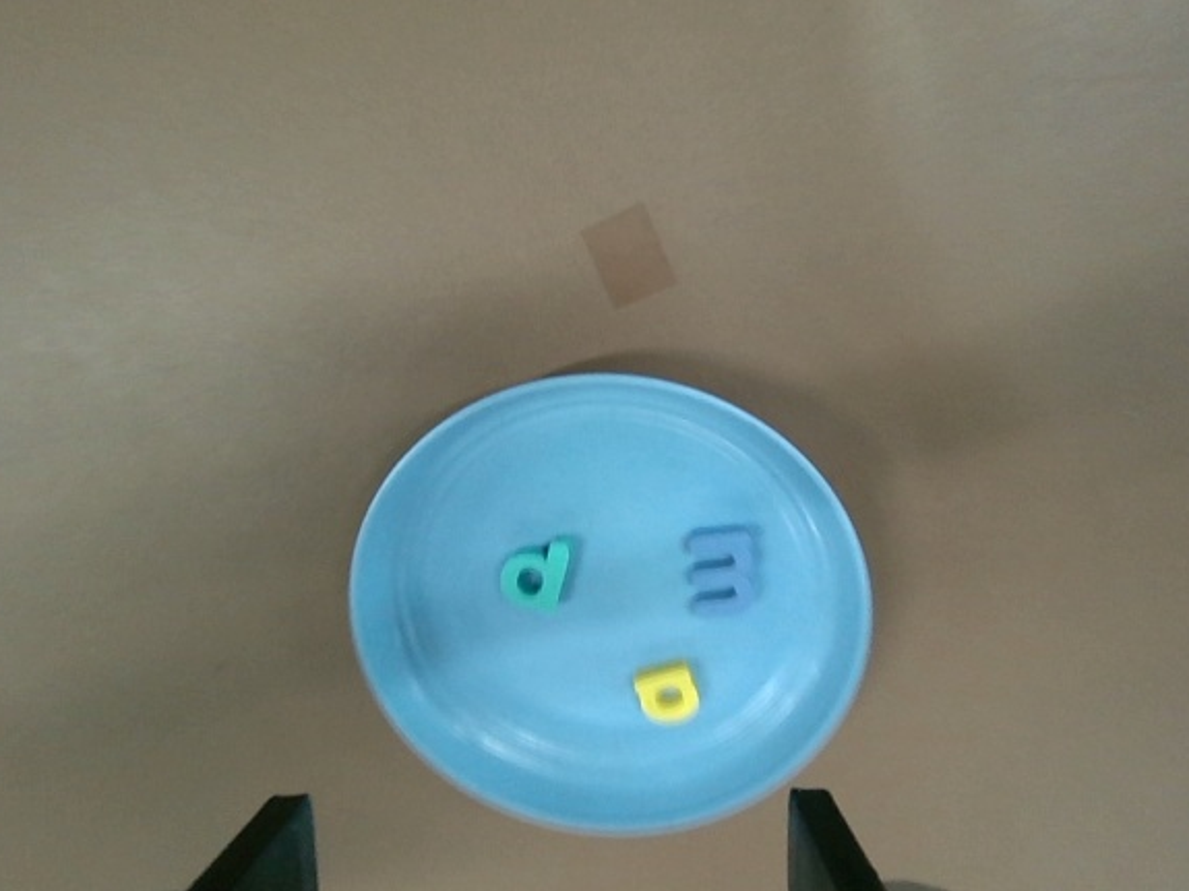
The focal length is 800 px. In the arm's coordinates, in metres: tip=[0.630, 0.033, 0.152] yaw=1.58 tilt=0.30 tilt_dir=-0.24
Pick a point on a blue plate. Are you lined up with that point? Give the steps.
Blue plate: at (611, 588)
Spot straight below the gripper: (610, 511)
Error right in the picture ~ 0.001 m
Error up in the picture ~ -0.034 m
Picture right, in the arm's axes = (cos(yaw), sin(yaw)) = (cos(1.58), sin(1.58)) = (-0.009, 1.000)
Picture up, in the arm's axes = (-sin(yaw), cos(yaw)) = (-1.000, -0.009)
Move = error right * picture right + error up * picture up = 0.001 * (-0.009, 1.000) + (-0.034) * (-1.000, -0.009) = (0.034, 0.001) m
New position = tip + move = (0.630, 0.033) + (0.034, 0.001) = (0.664, 0.034) m
Length of the move = sqrt(0.034**2 + 0.001**2) = 0.034 m
Lined up (within 0.02 m)? 0.034 >= 0.02, so no
